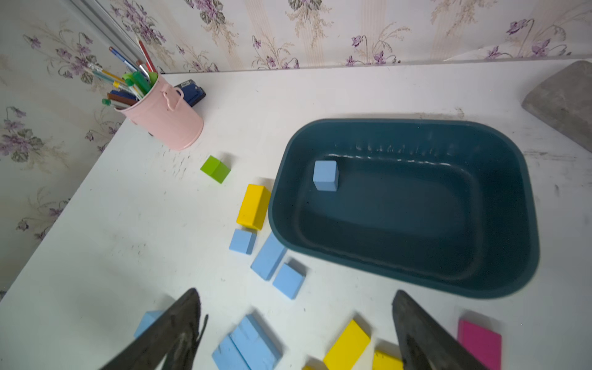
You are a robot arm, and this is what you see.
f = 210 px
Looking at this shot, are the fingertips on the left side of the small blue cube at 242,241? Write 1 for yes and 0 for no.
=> 0
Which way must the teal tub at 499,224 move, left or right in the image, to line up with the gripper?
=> left
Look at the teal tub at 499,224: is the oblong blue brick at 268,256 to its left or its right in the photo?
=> left
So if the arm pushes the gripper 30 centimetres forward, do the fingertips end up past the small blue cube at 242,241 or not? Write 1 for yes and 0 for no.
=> 1
